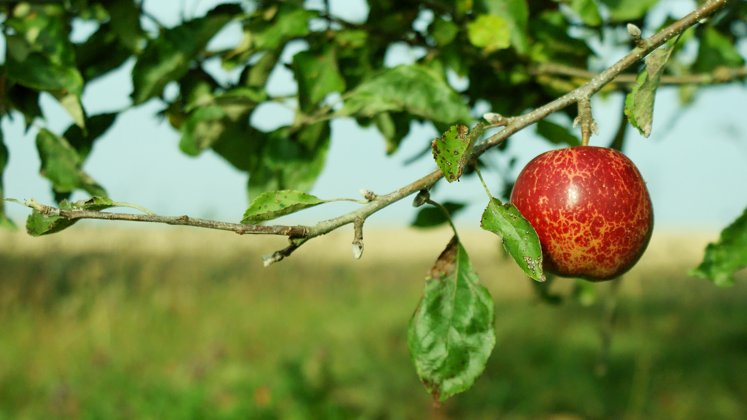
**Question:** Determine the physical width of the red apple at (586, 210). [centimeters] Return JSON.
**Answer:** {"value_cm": 7}

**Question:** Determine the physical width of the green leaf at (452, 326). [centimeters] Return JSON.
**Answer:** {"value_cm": 4}

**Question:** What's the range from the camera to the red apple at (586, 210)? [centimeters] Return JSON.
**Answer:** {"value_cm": 36}

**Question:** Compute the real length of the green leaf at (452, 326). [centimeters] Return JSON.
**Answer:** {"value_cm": 8}

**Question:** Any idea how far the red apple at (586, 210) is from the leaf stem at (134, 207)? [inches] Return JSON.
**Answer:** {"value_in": 8}

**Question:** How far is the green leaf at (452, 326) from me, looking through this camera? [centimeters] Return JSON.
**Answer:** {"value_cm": 35}

